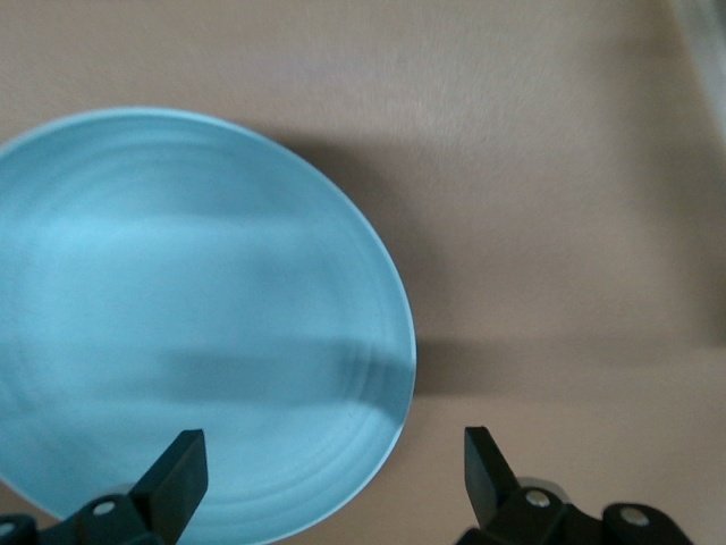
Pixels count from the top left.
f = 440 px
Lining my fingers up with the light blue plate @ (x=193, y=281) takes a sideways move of 2.6 in left.
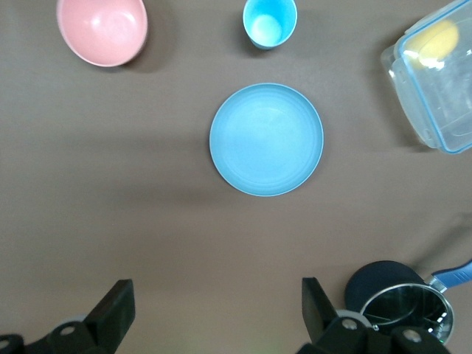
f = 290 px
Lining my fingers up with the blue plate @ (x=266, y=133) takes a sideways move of 2.6 in right.
